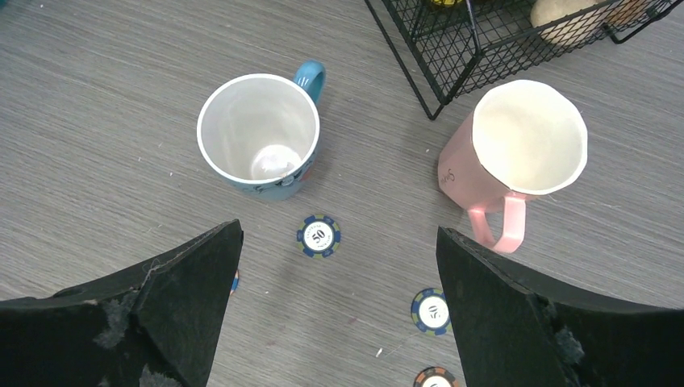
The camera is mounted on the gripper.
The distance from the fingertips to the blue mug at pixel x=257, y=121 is 7 inches.
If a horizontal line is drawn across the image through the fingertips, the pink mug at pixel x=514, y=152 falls above it.
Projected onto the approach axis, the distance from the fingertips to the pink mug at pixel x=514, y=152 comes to 4 inches.
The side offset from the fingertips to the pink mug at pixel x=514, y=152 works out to 5 inches to the right.
